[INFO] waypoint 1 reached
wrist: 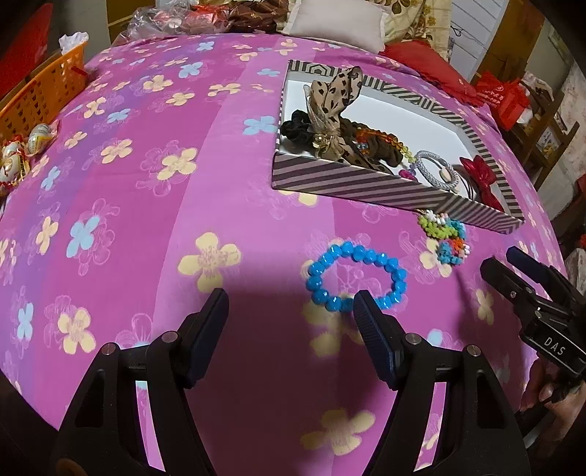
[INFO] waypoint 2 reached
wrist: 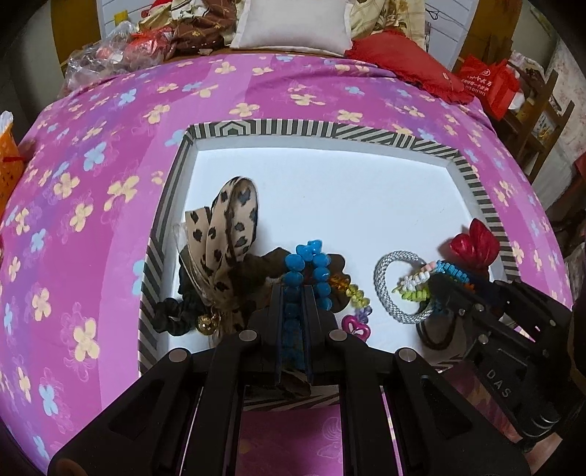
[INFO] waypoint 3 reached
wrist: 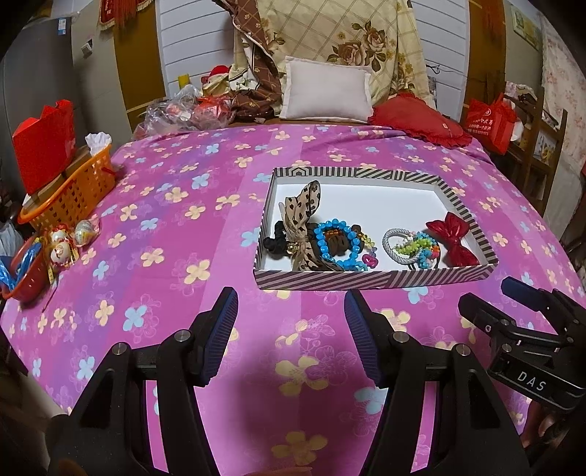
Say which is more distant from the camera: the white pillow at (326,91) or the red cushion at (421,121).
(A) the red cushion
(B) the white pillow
B
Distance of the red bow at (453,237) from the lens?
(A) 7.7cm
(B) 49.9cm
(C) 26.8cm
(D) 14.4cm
C
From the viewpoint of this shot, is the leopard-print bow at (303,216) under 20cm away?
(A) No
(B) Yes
A
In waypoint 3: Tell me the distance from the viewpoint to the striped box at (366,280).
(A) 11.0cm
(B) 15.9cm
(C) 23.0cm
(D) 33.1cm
C
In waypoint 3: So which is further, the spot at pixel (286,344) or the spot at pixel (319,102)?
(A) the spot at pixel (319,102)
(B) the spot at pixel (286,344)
A
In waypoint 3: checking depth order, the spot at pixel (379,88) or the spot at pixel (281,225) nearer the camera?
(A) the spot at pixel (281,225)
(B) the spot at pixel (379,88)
A
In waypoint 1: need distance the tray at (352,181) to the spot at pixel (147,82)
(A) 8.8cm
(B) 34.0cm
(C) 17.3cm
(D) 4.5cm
B
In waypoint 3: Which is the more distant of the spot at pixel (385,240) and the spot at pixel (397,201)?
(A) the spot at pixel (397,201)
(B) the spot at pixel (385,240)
A
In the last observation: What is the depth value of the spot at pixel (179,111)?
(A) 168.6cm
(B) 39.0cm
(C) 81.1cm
C
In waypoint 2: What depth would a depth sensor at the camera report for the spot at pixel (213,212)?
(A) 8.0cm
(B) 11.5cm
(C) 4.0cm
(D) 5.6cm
B
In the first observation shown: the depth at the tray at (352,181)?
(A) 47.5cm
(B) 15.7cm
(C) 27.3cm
B
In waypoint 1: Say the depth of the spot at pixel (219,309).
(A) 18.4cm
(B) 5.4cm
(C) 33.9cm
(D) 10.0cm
D
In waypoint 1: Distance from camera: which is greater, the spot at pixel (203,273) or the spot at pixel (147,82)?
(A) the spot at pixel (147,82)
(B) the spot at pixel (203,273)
A
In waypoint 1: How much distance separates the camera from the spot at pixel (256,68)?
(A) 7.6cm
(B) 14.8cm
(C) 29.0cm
C
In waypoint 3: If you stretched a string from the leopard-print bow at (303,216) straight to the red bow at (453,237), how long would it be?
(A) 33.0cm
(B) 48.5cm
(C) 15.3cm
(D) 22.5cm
D
